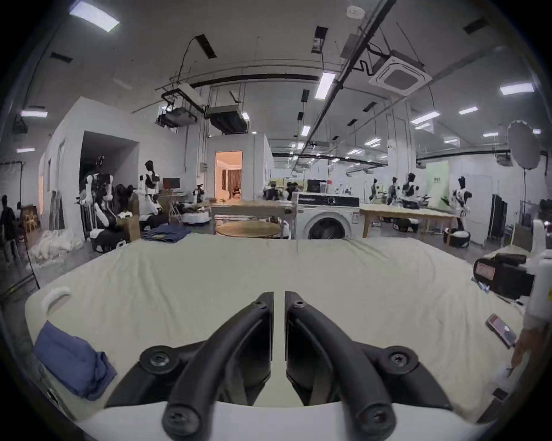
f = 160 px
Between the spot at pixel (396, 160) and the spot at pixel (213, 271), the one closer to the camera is the spot at pixel (213, 271).
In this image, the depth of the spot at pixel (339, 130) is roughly 26.2 ft.
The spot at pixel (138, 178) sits 11.1 ft from the camera.
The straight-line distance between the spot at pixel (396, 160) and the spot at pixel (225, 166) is 23.7 ft.
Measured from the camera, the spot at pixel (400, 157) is 16.2 ft away.
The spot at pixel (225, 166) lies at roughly 22.4 ft from the camera.
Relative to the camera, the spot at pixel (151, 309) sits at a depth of 1.0 ft.
